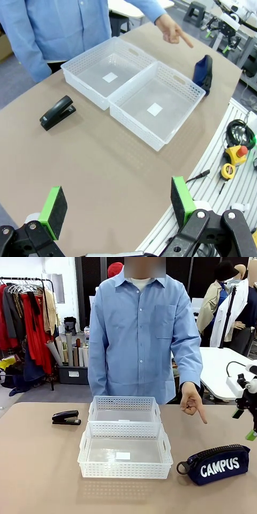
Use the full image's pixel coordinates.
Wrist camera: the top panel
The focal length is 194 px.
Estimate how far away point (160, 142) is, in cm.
51.0
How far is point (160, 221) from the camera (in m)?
0.58
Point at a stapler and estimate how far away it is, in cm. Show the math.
Pixel: (58, 112)
Edges: (40, 124), (72, 101)
Size in pixels = sqrt((72 - 40)**2 + (124 - 101)**2) = 39 px
Real size ~ 11.6 cm
Depth = focal length * real size / size in pixels = 194 * 11.6 / 39 = 57.7 cm
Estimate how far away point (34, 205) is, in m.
0.46
